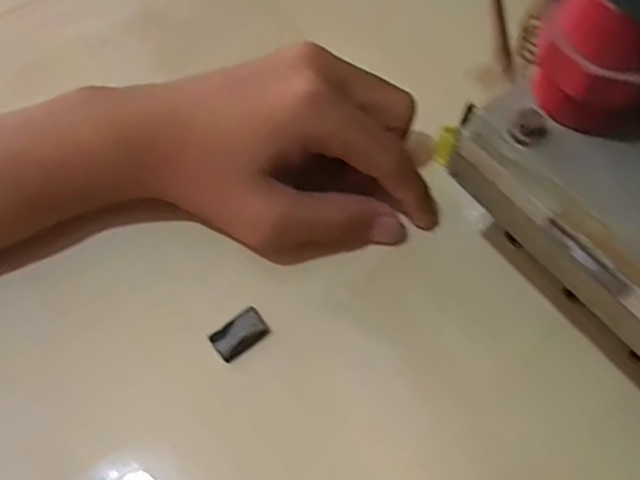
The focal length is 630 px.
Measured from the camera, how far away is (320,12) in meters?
0.425

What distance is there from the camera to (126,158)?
0.880ft

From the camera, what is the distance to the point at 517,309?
278 mm

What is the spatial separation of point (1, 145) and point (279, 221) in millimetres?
117

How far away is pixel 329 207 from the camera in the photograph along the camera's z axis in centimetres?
26.9

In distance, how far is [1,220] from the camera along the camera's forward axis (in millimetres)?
273

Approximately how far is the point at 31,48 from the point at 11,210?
0.128 metres

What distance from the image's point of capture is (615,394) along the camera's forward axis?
254mm

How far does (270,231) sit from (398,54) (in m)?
0.248

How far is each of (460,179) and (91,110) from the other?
156 mm

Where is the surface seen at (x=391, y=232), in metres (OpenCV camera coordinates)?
(0.032, -0.003, 0.282)

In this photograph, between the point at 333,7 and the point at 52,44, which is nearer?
the point at 52,44

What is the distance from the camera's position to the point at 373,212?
275 millimetres

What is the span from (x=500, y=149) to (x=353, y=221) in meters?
0.087

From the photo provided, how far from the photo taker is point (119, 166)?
0.888 ft

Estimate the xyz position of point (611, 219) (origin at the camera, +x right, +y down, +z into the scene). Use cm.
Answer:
(8.7, -0.6, 18.7)

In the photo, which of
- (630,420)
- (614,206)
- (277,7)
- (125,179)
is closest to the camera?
(614,206)

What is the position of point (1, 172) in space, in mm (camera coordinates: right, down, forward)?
(-130, -27, 262)

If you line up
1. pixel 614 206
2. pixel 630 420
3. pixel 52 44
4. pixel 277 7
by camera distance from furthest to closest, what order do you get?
1. pixel 277 7
2. pixel 52 44
3. pixel 630 420
4. pixel 614 206

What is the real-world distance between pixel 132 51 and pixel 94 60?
2.3 centimetres

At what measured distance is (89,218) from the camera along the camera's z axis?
285 mm

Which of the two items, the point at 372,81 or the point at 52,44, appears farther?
the point at 52,44

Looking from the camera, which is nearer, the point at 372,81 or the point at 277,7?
the point at 372,81
